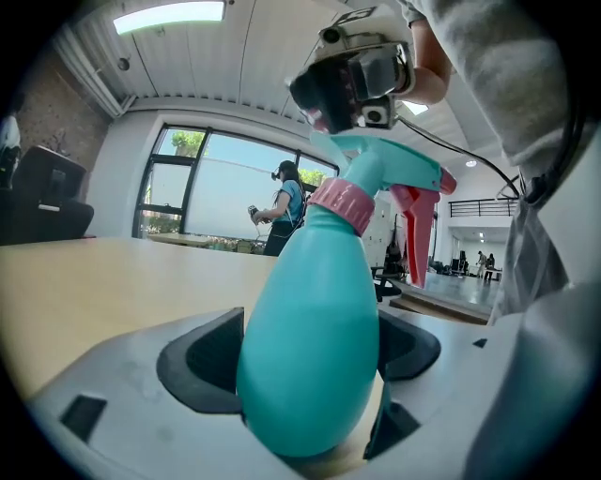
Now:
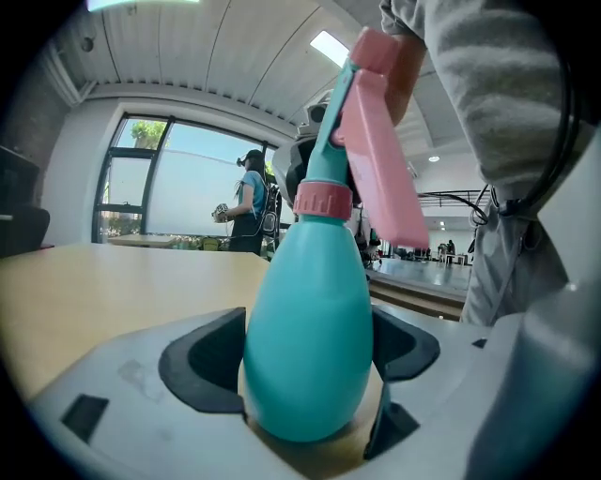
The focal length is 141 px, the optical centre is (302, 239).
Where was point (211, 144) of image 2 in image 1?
[248, 154]
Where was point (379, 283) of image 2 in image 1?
[412, 298]
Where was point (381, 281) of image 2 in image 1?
[414, 296]
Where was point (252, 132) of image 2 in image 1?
[287, 142]
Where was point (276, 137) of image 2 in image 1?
[310, 146]
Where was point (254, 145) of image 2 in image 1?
[290, 155]
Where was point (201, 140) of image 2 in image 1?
[238, 149]
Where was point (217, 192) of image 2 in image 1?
[253, 198]
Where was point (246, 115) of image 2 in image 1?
[281, 126]
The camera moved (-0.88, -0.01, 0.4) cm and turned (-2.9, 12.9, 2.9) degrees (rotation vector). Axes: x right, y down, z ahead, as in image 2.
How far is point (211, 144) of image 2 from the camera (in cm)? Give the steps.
Same point in image 1: (248, 154)
Lens distortion: too large to triangulate
Depth by eye ≈ 186.2 cm
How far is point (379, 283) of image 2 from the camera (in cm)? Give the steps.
Same point in image 1: (412, 298)
Lens distortion: too large to triangulate
Depth by eye ≈ 243.9 cm
